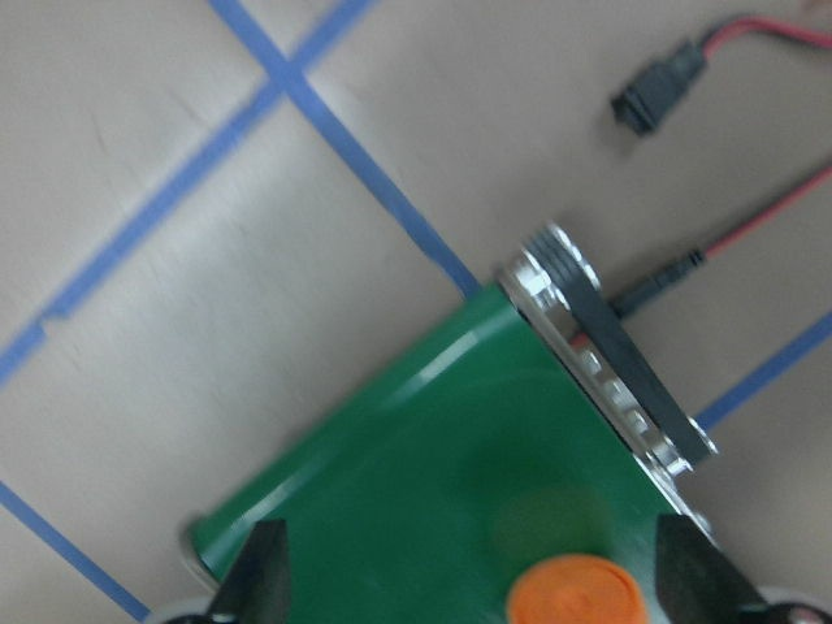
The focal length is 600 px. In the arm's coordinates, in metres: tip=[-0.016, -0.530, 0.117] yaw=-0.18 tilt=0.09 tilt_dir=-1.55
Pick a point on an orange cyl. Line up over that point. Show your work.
Orange cyl: pixel (570, 588)
Spot straight below the gripper: (452, 445)
Error right in the image ≈ 0.044 m
Error up in the image ≈ -0.059 m
Image right, in the arm's axes = (cos(yaw), sin(yaw)) = (cos(-0.18), sin(-0.18)) = (0.984, -0.179)
Image up, in the arm's axes = (-sin(yaw), cos(yaw)) = (0.179, 0.984)
Move = error right × image right + error up × image up = 0.044 × (0.984, -0.179) + (-0.059) × (0.179, 0.984) = (0.033, -0.066) m
Target = tip + move = (-0.016, -0.530) + (0.033, -0.066) = (0.017, -0.596) m
Distance to move = √(0.033² + (-0.066)²) = 0.074 m
Lined up to begin with (within 0.02 m)? 0.074 ≥ 0.02, so no
